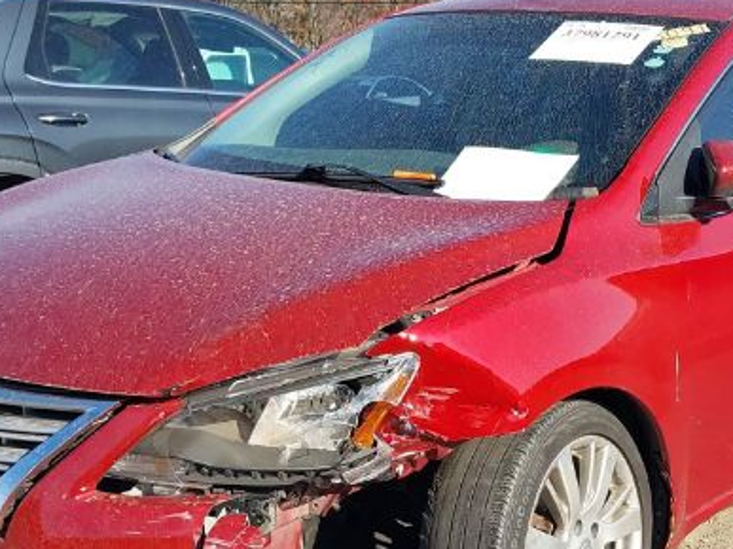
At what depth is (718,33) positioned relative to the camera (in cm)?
376

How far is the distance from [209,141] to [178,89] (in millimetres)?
3036

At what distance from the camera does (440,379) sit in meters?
2.78

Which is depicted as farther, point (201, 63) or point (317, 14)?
point (317, 14)

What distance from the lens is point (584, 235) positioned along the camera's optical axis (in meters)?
3.15

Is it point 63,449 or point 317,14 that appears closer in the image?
point 63,449

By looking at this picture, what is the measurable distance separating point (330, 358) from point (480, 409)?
0.35 meters

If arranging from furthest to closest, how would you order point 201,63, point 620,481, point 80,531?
point 201,63 → point 620,481 → point 80,531

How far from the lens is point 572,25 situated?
3978mm

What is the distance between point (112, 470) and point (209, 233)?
80cm

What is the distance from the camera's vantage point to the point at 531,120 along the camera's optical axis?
11.9ft

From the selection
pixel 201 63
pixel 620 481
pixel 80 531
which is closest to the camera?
pixel 80 531

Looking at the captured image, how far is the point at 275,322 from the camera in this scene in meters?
2.78

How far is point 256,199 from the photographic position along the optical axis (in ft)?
11.6

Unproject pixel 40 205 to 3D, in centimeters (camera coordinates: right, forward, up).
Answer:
(-93, 382, 20)

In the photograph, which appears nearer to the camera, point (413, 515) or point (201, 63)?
point (413, 515)

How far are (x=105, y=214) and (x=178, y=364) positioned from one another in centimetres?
98

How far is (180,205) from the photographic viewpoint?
3.58m

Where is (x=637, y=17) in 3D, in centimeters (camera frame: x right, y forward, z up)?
(83, 394, 79)

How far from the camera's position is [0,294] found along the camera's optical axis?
124 inches

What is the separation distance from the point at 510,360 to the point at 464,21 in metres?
1.76

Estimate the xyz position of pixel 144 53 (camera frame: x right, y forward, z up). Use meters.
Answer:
(-1.22, 7.30, 1.22)

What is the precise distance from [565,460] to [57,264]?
4.34 ft
